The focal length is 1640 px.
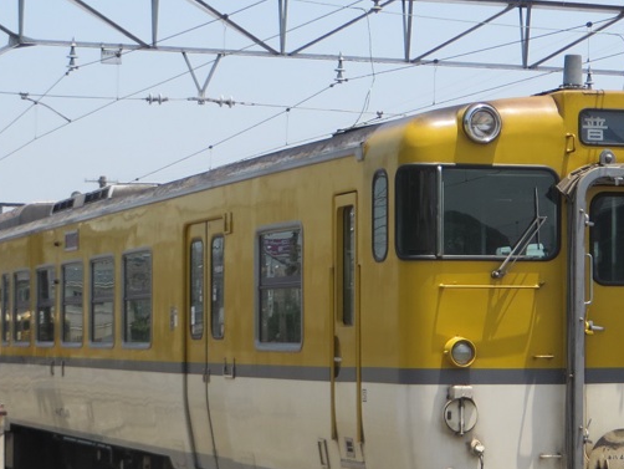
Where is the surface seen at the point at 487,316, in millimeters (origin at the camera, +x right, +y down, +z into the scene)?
(929, 434, 8641)

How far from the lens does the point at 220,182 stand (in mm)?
11472

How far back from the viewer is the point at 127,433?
13716mm

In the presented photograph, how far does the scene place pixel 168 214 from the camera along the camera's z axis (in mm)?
12560

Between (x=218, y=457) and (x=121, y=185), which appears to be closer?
(x=218, y=457)

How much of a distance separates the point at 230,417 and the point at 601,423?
3.27 meters

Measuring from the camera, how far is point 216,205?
1151 cm

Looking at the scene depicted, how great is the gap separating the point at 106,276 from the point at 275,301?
13.6ft

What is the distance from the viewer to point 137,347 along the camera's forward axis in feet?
43.3

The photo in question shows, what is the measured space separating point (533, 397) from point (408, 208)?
120 centimetres

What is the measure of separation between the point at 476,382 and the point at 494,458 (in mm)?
409

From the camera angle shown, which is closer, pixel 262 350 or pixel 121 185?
pixel 262 350

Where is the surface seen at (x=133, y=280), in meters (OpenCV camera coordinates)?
(-1.44, 0.37, 13.46)

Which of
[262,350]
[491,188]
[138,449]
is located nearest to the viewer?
[491,188]

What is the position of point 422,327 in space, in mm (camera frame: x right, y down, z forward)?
(569, 483, 8487)

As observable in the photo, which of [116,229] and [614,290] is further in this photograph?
[116,229]

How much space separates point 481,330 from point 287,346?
1.90 metres

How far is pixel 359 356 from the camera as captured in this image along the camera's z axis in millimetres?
9125

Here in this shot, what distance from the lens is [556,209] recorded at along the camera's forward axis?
8.87m

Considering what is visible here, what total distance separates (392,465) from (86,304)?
6.67 m

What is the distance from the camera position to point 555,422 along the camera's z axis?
8645 millimetres

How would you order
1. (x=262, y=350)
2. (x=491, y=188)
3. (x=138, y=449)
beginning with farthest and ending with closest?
(x=138, y=449) → (x=262, y=350) → (x=491, y=188)

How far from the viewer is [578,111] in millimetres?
8965
